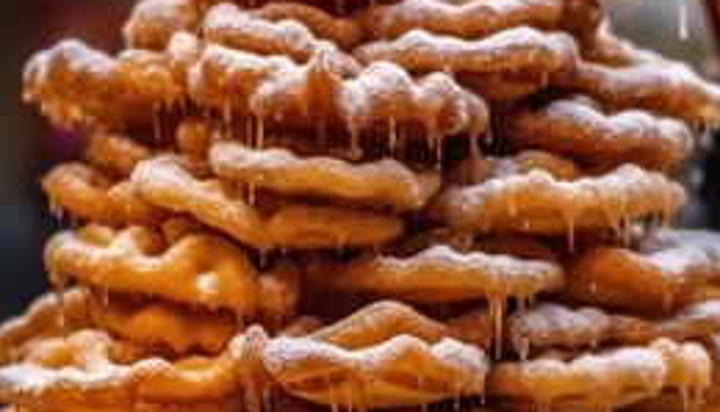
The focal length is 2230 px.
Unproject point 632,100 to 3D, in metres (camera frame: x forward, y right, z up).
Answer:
(1.51, 0.18, 0.07)

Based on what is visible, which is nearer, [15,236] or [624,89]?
[624,89]

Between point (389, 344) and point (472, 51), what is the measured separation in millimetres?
204

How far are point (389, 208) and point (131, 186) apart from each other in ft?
0.58

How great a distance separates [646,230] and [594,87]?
0.10 meters

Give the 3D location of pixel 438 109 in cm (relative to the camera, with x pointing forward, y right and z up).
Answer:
(139, 5, 6)

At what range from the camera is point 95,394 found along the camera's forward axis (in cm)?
141

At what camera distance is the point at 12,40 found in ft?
13.9

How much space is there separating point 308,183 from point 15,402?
25 centimetres

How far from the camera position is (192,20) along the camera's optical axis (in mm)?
1542

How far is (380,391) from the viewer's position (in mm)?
1366

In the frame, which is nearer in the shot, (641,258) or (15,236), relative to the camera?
(641,258)

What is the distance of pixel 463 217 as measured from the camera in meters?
1.41

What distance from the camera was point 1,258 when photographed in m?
2.58

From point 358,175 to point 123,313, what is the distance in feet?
0.65

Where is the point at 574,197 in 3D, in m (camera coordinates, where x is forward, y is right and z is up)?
(1.41, 0.14, 0.01)

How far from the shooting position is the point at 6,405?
60.8 inches

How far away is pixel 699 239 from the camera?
155 centimetres

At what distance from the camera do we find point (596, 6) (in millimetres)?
1539

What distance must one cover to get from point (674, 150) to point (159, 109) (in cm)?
35

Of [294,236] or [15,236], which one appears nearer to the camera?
[294,236]
